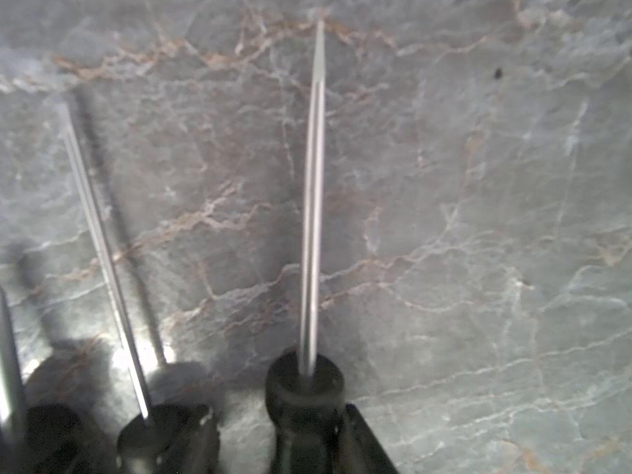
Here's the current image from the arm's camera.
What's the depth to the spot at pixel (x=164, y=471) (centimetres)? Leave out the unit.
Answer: 7.0
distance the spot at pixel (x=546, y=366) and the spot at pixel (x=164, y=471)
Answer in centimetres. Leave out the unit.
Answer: 11.4
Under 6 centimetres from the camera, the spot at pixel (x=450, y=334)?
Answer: Nope
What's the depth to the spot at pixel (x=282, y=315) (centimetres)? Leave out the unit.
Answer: 9.0
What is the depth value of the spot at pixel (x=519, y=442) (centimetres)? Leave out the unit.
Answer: 12.0
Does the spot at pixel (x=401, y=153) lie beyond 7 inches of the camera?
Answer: Nope
